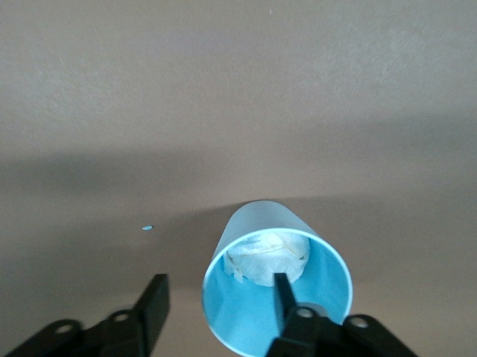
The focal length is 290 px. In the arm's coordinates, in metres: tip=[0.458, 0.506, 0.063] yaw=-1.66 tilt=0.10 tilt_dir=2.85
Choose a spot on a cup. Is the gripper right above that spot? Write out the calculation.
Cup: pixel (239, 309)
Where the gripper would land: (225, 252)
Offset right in the picture ≈ 0.010 m
Offset up in the picture ≈ -0.025 m
Picture right, in the arm's axes = (cos(yaw), sin(yaw)) = (cos(-1.66), sin(-1.66)) = (-0.089, -0.996)
Picture up, in the arm's axes = (-sin(yaw), cos(yaw)) = (0.996, -0.089)
Move = offset right × picture right + offset up × picture up = 0.010 × (-0.089, -0.996) + (-0.025) × (0.996, -0.089) = (-0.026, -0.008) m
Goal = tip + move = (0.458, 0.506) + (-0.026, -0.008) = (0.432, 0.498) m
Length of the move = √((-0.026)² + (-0.008)²) = 0.027 m
Lined up (within 0.02 m)? 0.027 ≥ 0.02, so no
